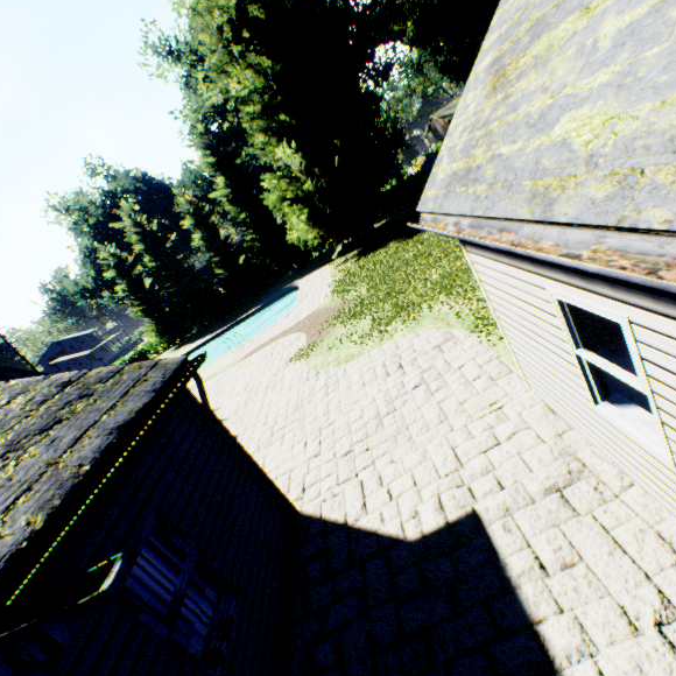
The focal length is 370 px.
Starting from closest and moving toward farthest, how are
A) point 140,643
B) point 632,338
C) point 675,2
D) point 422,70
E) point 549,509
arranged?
point 675,2 < point 632,338 < point 140,643 < point 549,509 < point 422,70

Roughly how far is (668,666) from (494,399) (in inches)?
157

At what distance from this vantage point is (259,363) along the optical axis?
17113 mm

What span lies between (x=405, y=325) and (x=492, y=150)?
799 centimetres

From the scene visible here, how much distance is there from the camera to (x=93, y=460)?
3613mm

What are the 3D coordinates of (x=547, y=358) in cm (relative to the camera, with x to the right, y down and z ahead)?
(265, 26, 465)

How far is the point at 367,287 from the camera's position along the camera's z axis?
17809mm

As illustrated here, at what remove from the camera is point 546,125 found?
286 centimetres

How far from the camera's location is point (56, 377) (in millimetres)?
4960

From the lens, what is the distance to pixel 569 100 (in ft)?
8.70

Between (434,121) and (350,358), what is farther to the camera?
(434,121)

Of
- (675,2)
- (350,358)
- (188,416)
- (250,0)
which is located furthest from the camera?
(250,0)

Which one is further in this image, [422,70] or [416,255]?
[422,70]

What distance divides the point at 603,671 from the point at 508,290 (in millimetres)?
3761

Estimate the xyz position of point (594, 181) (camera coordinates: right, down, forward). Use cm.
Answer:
(148, -90, 213)

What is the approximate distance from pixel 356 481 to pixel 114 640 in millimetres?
4200

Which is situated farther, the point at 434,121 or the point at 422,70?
the point at 434,121

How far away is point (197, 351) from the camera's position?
109 ft

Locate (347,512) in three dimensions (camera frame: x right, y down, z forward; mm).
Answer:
(172, 2928, 6199)

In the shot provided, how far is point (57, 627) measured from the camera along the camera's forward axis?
225 cm

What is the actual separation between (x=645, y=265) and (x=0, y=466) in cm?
504

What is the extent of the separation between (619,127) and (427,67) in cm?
6648

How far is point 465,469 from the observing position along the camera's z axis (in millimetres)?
5594
